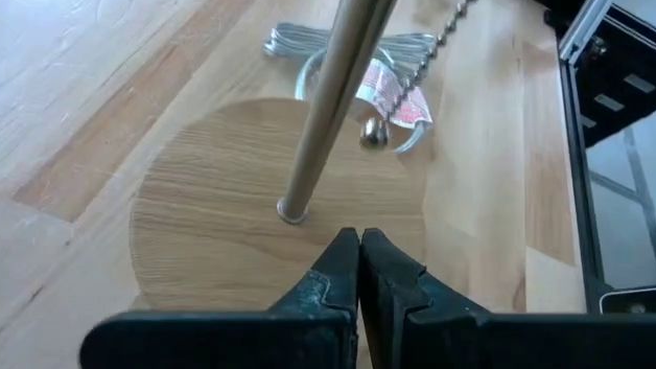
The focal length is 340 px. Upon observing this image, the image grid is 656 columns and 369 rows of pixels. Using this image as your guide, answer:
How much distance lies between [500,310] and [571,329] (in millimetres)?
212

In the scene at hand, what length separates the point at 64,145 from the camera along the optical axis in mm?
178

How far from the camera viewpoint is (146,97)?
205mm

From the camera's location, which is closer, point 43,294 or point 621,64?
point 43,294

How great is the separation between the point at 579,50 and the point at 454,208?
0.318 meters

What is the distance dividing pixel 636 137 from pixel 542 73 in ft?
7.259

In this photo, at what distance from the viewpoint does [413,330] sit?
0.055 meters

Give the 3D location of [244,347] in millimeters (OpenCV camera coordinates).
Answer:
(-9, 17, 35)

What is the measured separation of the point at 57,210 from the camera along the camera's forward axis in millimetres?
163

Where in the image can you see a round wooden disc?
[224,221]

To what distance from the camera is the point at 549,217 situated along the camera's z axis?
0.270m

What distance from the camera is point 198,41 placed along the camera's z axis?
23.9 cm

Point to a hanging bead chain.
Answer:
(412, 84)

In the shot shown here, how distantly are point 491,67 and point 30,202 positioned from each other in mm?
382

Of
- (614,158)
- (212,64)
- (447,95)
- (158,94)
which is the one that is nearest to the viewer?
(158,94)

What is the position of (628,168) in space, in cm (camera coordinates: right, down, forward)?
(158.8, -8.3, 176.5)

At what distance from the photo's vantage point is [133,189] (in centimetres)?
17.8

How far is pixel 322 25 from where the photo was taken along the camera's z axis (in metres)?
0.290

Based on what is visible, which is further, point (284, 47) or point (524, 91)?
point (524, 91)
